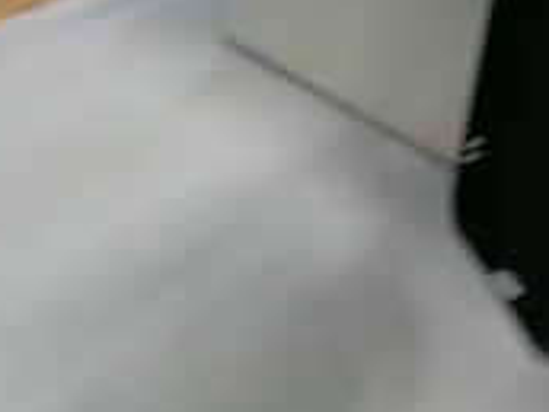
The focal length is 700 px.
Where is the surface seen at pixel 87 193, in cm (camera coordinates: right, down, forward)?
(-8.6, -0.6, 31.3)

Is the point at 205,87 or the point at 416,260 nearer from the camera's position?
the point at 416,260

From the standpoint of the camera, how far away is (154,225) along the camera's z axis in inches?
11.87

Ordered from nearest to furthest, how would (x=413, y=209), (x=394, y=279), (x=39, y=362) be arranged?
(x=39, y=362), (x=394, y=279), (x=413, y=209)

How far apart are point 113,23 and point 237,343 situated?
0.804ft

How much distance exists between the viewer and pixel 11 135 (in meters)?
0.339

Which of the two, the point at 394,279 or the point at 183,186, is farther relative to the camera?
the point at 183,186

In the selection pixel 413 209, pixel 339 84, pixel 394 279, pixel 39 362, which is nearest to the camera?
pixel 39 362

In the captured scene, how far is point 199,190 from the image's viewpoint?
1.049ft

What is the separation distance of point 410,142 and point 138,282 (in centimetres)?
15.6

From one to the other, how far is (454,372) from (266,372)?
0.229 feet

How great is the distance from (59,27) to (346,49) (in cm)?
18.0

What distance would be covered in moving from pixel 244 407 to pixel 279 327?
0.124 feet

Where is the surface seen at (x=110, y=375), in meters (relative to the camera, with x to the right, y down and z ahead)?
(-0.060, 0.061, 0.244)

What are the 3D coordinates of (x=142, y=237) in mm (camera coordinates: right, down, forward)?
(-57, 14, 296)

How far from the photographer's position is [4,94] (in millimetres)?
364

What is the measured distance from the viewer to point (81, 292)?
27.1cm

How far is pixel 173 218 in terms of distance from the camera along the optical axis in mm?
305

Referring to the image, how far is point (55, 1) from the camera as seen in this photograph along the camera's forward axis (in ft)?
1.439

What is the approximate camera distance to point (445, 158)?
34.2 centimetres

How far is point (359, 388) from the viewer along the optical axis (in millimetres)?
250

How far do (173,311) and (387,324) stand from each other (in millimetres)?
84
